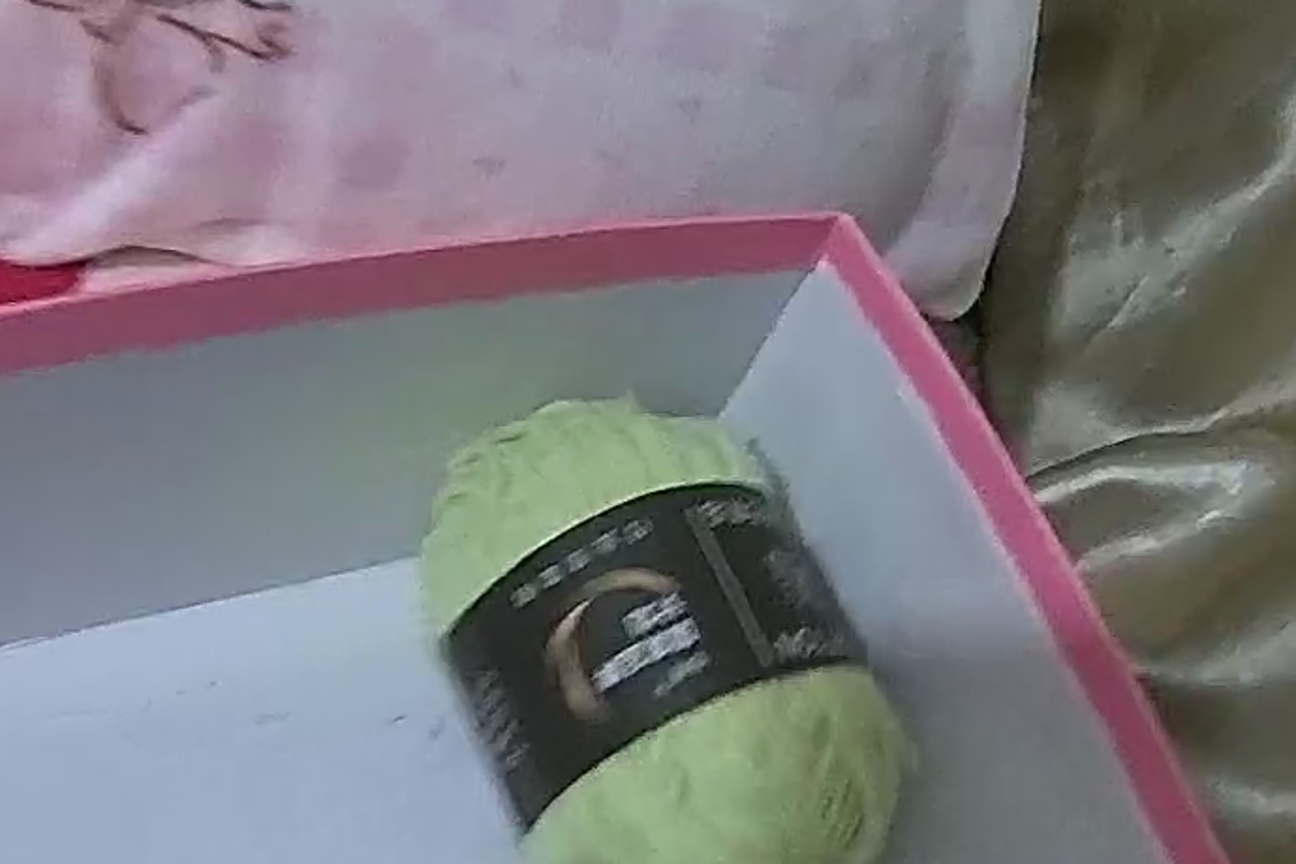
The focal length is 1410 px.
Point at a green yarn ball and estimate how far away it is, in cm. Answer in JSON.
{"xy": [678, 763], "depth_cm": 24.2}
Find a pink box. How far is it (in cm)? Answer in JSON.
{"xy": [1054, 594], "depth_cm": 23.4}
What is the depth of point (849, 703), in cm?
25.1
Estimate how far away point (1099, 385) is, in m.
0.68
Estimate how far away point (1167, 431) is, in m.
0.64
